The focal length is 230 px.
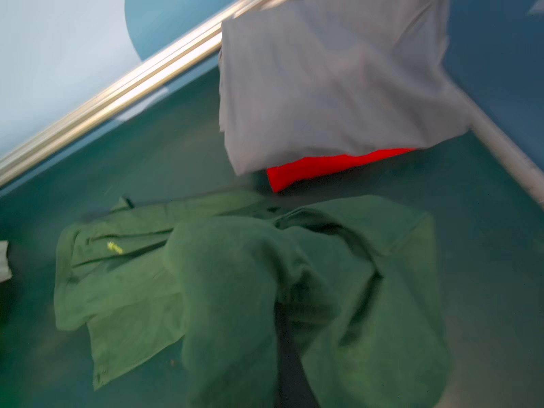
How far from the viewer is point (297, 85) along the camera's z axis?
27.6cm

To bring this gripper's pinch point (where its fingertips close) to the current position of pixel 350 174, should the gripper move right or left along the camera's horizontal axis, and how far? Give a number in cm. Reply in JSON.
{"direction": "right", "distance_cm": 11.5}

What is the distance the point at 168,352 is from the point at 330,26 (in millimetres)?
447

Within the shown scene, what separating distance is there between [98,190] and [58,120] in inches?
5.22

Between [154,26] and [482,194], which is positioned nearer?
[482,194]

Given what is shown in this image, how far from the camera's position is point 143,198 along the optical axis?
1.275 feet

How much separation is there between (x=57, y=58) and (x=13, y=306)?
42.4 cm

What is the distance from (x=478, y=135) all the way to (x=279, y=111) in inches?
9.59

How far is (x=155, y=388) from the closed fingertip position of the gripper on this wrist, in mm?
315

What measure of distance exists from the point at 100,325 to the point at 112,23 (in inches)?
17.17

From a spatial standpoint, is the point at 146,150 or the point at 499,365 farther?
the point at 146,150

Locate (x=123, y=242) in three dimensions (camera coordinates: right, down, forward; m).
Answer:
(-0.242, 0.059, 0.354)

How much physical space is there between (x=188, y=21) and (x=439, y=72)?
365mm

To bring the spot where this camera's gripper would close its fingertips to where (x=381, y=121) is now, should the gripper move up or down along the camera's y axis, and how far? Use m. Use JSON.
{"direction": "up", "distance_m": 0.130}

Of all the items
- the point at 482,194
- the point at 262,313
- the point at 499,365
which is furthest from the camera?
the point at 482,194

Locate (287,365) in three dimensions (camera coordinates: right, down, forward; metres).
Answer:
(0.004, 0.042, 0.066)

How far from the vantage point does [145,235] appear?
0.36 meters

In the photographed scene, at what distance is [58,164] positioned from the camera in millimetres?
464

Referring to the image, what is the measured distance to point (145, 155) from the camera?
16.25 inches

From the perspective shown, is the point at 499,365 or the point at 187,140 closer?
the point at 499,365

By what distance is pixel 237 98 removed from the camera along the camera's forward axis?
11.44 inches

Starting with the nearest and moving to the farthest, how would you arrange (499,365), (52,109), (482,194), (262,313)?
(262,313), (499,365), (482,194), (52,109)

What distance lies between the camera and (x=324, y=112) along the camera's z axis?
0.27 metres

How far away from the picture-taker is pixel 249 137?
0.928 ft

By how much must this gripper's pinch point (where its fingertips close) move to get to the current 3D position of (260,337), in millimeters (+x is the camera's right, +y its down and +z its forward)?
(6, -5, -20)

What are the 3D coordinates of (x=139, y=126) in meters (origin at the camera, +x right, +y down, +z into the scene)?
(-0.270, -0.147, 0.436)

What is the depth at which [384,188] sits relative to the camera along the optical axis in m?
0.31
